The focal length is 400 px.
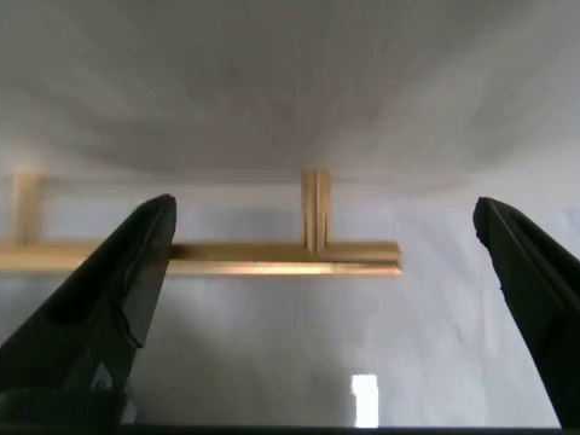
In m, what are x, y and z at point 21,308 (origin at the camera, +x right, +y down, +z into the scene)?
(-0.361, 0.123, 0.535)

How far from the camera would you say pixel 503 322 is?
0.508 m

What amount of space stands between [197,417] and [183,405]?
26 mm

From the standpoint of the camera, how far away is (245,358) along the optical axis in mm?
526

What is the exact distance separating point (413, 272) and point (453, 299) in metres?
0.062

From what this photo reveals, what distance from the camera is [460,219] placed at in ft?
1.689

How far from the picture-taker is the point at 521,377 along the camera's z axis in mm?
502

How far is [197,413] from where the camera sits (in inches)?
21.05

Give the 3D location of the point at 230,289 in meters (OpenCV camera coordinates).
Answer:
(-0.079, 0.095, 0.525)

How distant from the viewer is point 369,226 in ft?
1.697

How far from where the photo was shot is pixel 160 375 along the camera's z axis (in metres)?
0.532

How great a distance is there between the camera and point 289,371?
524mm

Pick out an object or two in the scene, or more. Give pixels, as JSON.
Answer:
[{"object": "handle", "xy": [241, 255]}]

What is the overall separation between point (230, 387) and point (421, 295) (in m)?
0.282

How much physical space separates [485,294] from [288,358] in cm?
27.2
